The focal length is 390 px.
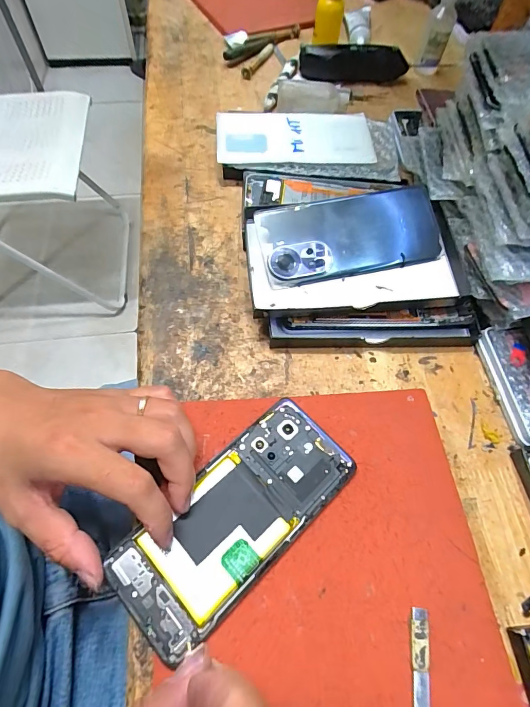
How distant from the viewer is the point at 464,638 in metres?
0.23

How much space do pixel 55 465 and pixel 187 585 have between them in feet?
0.34

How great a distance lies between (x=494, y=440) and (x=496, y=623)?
0.12 metres

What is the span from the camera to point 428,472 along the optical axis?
27.7 centimetres

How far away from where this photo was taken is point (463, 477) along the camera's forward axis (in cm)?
28.0

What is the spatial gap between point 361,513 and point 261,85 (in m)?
0.51

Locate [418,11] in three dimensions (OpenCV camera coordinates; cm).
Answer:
(22.6, -50.3, 57.3)

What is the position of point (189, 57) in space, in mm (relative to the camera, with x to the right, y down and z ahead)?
(-100, -394, 518)

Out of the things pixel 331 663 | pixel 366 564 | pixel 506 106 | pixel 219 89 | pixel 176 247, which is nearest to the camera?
pixel 331 663

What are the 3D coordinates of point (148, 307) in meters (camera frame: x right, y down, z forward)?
(-0.100, -0.039, 0.334)

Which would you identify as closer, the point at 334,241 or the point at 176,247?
the point at 334,241

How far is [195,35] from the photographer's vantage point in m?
0.53

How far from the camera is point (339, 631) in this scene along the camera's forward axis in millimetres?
228

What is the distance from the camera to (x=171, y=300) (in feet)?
1.11

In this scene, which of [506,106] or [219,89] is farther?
[219,89]

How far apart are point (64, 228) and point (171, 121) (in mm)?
939

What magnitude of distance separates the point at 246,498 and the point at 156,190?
12.35 inches

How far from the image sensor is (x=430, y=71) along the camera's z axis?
0.50 metres

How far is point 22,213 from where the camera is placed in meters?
1.21

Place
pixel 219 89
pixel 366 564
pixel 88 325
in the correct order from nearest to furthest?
pixel 366 564 → pixel 219 89 → pixel 88 325

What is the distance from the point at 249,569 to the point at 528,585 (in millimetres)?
179

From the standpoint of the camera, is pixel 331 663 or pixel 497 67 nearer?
pixel 331 663

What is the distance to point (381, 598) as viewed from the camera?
9.36 inches
